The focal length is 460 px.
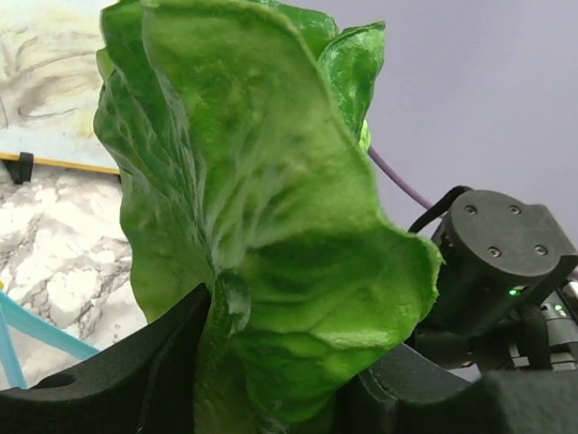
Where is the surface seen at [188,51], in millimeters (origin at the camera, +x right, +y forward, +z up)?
(-18, 84, 30)

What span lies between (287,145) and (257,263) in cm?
2.1

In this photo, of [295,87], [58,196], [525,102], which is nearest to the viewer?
[295,87]

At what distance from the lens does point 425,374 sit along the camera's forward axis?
0.076 meters

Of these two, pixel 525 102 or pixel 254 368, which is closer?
pixel 254 368

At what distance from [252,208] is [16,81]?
1.680 feet

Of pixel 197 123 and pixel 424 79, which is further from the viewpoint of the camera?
pixel 424 79

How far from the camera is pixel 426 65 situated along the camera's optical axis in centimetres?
70.3

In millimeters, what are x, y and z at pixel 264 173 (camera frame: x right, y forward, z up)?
(-4, 82, 8)

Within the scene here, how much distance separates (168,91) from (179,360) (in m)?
0.054

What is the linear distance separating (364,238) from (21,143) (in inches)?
20.85

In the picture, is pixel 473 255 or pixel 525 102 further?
pixel 525 102

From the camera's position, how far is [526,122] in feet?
2.206

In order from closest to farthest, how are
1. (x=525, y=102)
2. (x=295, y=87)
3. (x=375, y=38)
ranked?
(x=295, y=87) → (x=375, y=38) → (x=525, y=102)

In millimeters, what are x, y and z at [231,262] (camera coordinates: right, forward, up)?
(-10, 84, -8)

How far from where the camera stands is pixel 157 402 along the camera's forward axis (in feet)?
0.254

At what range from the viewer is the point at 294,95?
80mm

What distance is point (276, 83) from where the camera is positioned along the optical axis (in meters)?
0.081

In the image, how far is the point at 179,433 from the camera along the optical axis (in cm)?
9.2

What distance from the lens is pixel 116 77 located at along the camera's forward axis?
0.113m

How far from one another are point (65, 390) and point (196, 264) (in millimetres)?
61

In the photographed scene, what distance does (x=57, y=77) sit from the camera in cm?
52.1

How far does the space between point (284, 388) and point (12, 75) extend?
522 millimetres
